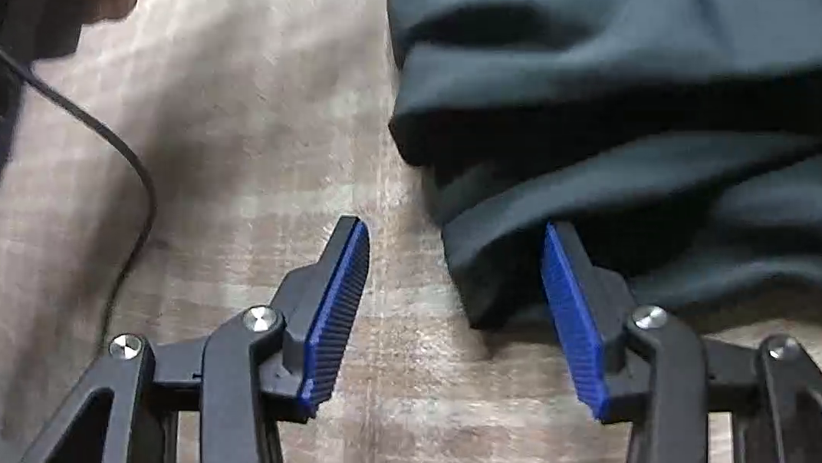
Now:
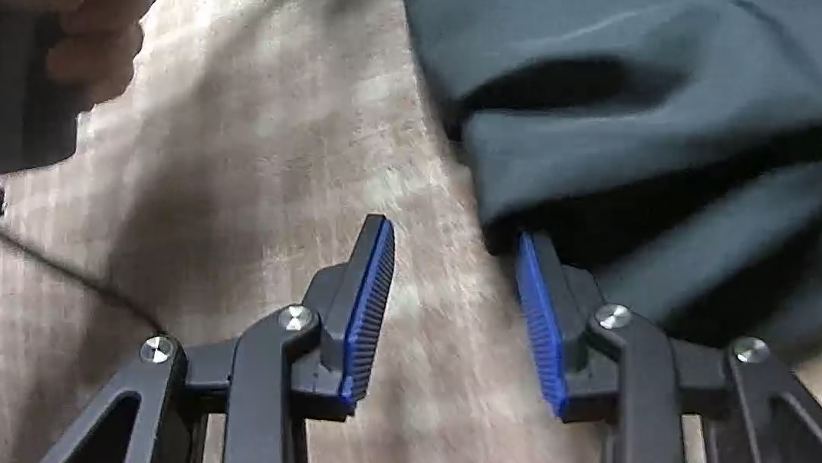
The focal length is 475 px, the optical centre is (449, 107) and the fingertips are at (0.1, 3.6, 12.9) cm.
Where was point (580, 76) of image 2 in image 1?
[504, 21]
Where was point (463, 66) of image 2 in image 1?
[417, 9]
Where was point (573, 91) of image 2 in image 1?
[497, 34]
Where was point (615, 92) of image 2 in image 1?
[531, 36]
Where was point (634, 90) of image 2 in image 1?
[547, 36]
